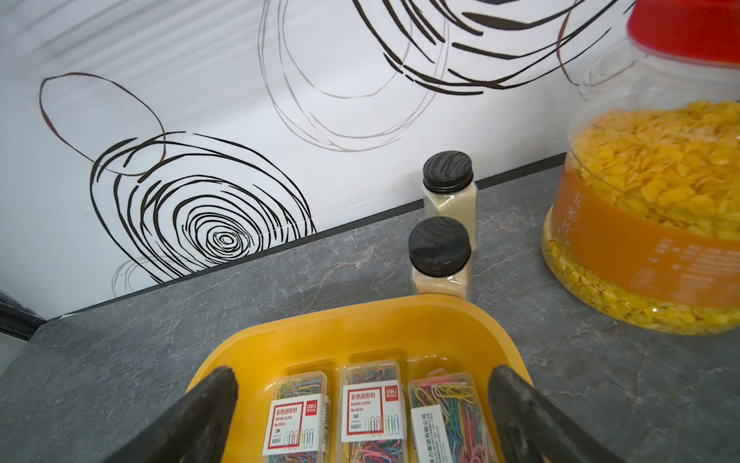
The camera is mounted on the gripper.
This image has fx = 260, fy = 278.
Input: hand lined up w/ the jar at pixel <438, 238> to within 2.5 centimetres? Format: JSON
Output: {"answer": false}
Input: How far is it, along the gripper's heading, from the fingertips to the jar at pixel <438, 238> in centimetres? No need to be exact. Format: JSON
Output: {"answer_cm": 10}
